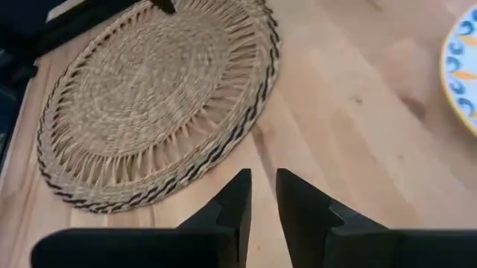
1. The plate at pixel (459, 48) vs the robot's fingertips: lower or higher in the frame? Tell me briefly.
In the frame, the plate at pixel (459, 48) appears higher than the robot's fingertips.
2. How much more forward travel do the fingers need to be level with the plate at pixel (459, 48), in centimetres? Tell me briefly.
11.2 cm from the fingertips.
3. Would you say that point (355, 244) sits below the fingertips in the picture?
Yes.
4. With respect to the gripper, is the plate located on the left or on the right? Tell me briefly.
Right, that's it.
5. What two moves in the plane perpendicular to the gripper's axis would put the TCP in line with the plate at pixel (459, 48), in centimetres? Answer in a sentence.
Move 16.7 cm right and 5.3 cm up.
